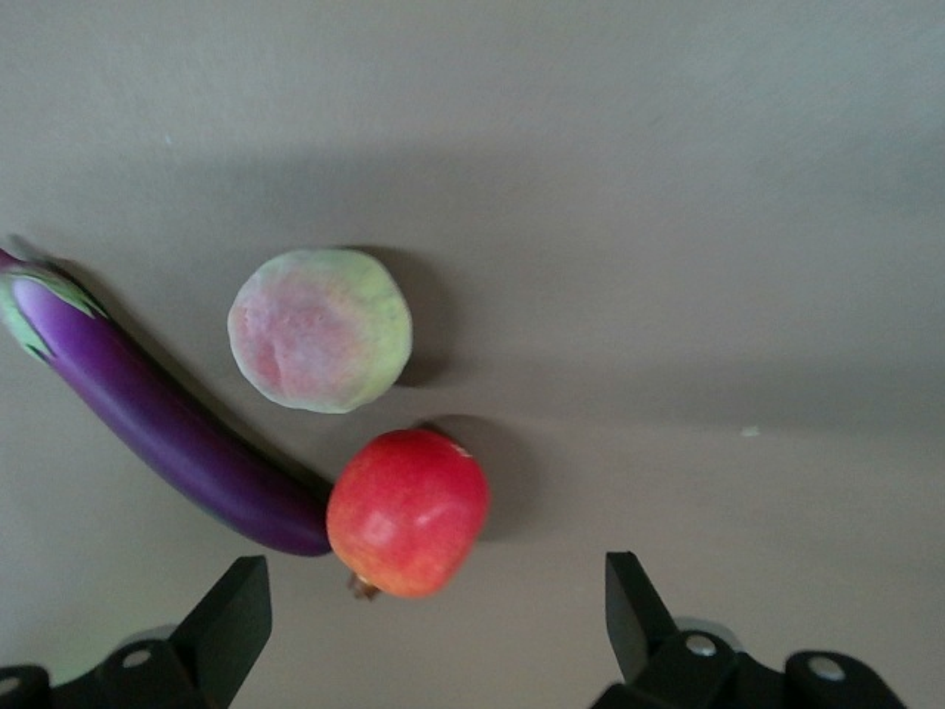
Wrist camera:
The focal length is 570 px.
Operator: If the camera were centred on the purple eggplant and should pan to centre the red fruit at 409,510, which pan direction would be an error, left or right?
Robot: Left
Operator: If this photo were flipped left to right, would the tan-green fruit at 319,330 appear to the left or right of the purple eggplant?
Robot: Left
